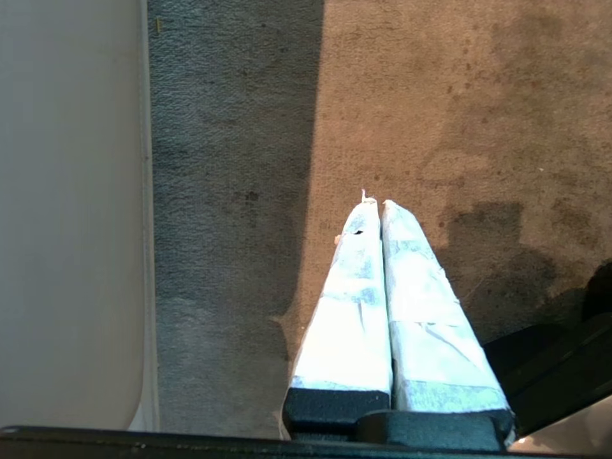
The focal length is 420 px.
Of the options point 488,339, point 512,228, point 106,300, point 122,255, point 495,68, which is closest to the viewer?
point 106,300

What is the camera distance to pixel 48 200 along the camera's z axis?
0.737 ft

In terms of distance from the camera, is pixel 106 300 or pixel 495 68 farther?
pixel 495 68

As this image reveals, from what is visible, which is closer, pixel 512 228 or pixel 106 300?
pixel 106 300

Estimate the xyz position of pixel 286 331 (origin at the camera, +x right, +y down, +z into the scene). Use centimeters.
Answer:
(-2.6, 14.0, 57.1)

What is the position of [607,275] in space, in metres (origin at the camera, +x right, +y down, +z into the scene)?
(0.371, 0.056, 0.478)

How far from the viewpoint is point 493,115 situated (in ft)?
1.52

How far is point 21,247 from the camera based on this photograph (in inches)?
8.22

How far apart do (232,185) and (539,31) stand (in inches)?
15.41

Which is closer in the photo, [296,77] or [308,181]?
[296,77]

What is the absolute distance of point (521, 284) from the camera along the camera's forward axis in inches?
20.25

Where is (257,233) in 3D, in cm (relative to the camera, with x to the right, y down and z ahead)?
(-6.1, 0.5, 53.6)

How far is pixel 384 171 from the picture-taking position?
0.50 metres

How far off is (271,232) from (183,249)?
0.389 feet

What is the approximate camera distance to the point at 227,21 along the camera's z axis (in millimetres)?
471

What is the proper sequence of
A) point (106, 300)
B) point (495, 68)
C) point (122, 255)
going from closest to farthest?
1. point (106, 300)
2. point (122, 255)
3. point (495, 68)

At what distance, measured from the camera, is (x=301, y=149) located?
1.641 feet

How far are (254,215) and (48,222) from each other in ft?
1.02

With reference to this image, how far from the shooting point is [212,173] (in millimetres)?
521

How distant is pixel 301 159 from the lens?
0.50 meters

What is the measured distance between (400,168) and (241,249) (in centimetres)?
22.7

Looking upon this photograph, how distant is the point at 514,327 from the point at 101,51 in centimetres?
54.0

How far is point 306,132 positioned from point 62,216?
30.7 cm
